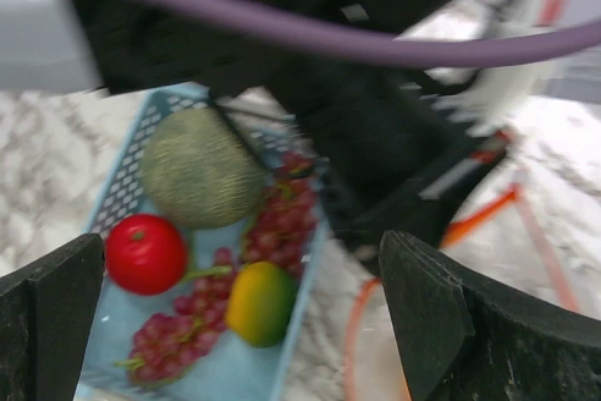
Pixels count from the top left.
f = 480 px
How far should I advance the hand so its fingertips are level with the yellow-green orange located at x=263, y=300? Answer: 10.1 cm forward.
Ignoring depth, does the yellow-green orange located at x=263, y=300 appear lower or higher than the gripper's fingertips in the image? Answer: Lower.
